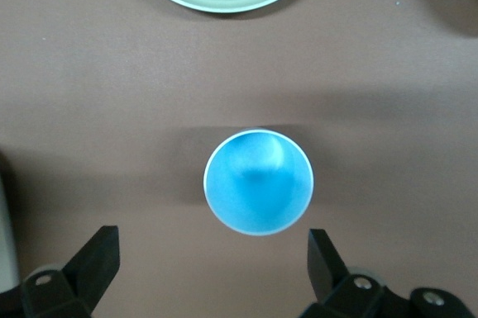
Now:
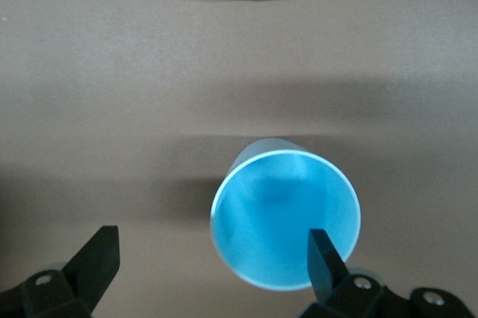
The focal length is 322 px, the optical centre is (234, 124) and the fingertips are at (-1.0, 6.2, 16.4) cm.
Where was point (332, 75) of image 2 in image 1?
[302, 77]
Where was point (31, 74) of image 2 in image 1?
[64, 81]
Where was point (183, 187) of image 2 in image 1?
[185, 170]
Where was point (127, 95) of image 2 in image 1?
[140, 96]
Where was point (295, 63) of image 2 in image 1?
[271, 67]
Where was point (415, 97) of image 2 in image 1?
[368, 93]
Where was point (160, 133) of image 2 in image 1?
[166, 125]
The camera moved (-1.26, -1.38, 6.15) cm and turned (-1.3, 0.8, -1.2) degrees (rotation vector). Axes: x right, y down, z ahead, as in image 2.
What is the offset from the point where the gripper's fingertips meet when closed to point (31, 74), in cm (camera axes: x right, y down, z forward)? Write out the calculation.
In image 1: (64, 81)
Lens distortion: small
Without the rotation = (64, 81) rotated by (1.3, -0.8, 1.2) degrees = (59, 70)
Shift in x = 59 − 31 = 28 px
Pixels from centre = 59 − 234 = -175 px
Depth = (focal length × move right − pixels from centre × move ahead) / shift = (322 × (-1.26) − (-175) × 6.15) / 28 = (-405.72 − (-1076.25)) / 28 = 670.53 / 28 = 23.9 cm
Right of the camera ≈ -15.3 cm
Down from the camera ≈ -3.8 cm
From the fingertips = (right, down, depth) − fingertips = (-15.3, -3.8, 23.9) − (-1.0, 6.2, 16.4) = (-14.3, -10.0, 7.5) cm
Between the fingers? no
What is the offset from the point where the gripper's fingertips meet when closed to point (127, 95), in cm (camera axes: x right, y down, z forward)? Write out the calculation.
In image 1: (140, 96)
Lens distortion: small
Without the rotation = (140, 96) rotated by (1.3, -0.8, 1.2) degrees = (136, 86)
Shift in x = 136 − 127 = 9 px, too small to triangulate
Depth ≈ 23.9 cm
Right of the camera = (x − centre x) × depth / focal length = (127 − 234) × 23.9 / 322 = -7.9 cm
Down from the camera = (y − centre y) × depth / focal length = (95 − 124) × 23.9 / 322 = -2.2 cm
From the fingertips = (right, down, depth) − fingertips = (-7.9, -2.2, 23.9) − (-1.0, 6.2, 16.4) = (-6.9, -8.4, 7.5) cm
Between the fingers? no
